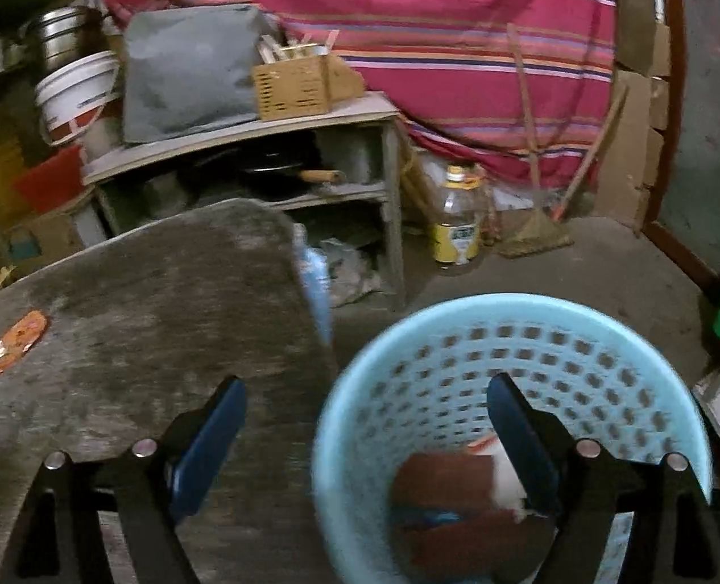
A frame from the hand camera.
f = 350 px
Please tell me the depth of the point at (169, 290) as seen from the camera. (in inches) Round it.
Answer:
13 inches.
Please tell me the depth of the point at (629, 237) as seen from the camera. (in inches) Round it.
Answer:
47 inches.
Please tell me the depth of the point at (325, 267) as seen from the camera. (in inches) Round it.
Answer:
20 inches.
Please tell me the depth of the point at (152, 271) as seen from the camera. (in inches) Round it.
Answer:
14 inches.
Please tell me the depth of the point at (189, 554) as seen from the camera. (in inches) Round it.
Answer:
5 inches.
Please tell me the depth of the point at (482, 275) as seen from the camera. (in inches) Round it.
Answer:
43 inches.
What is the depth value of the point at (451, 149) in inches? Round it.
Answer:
44 inches.
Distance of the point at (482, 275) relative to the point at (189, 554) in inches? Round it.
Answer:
43 inches.
